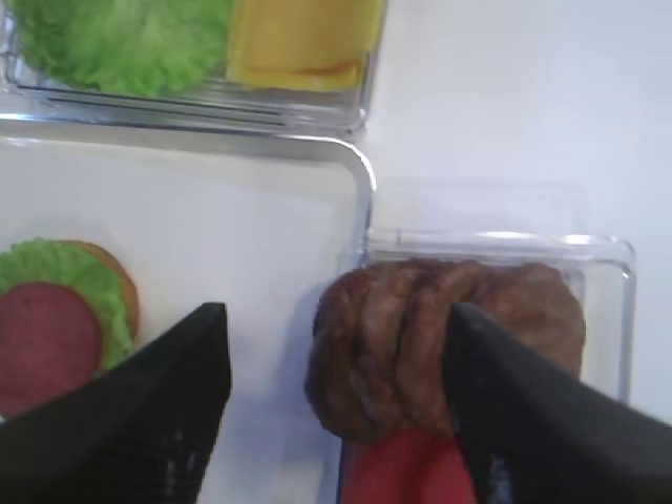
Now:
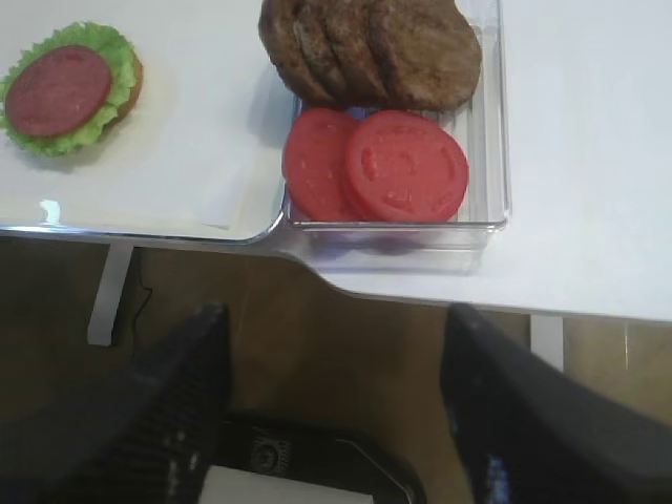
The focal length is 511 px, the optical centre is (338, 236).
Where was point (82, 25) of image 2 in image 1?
[44, 232]
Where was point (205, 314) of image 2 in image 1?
on the gripper
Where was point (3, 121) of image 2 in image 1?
out of view
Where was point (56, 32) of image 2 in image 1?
[10, 247]
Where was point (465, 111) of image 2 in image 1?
hidden
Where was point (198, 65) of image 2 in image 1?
[208, 287]
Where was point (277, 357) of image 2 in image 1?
hidden
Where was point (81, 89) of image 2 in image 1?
[64, 354]
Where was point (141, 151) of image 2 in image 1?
hidden
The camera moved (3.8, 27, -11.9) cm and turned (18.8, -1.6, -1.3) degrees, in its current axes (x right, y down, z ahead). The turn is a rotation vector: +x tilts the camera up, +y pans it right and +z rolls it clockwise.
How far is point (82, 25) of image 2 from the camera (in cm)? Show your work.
Same point in image 1: (44, 232)
Lens distortion: small
With the camera's turn undone = (44, 232) rotated by (-18.8, 1.6, 1.3) degrees = (47, 397)
Parallax in y = 397 - 25 = 372 px
Pixels from centre = 397 - 236 = 161 px
Depth = (focal length * move down - pixels from centre * move ahead) / parallax = (511 * 27 - 161 * (-11.9)) / 372 = (13797 - (-1915.9)) / 372 = 15712.9 / 372 = 42.2 cm
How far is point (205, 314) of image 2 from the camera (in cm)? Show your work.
Same point in image 1: it moves with the camera, so can't triangulate
Depth by eye ≈ 10.9 cm
